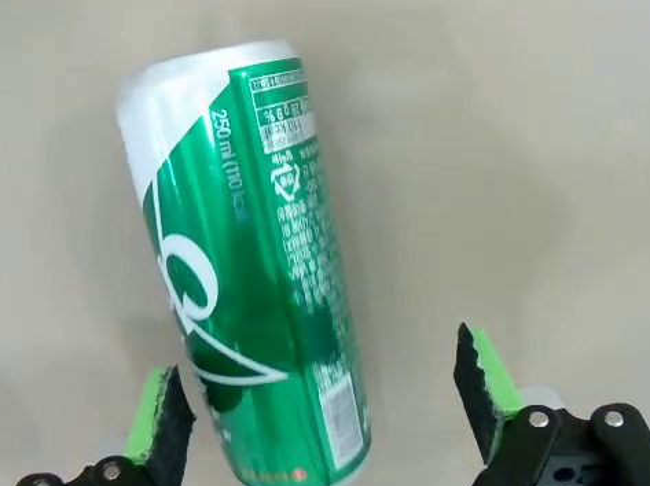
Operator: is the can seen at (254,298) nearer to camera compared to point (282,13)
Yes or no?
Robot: Yes.
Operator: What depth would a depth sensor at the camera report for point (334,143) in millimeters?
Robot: 160
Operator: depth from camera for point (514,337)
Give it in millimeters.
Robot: 190
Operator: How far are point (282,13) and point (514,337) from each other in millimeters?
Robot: 149
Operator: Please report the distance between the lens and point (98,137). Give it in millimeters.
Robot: 152
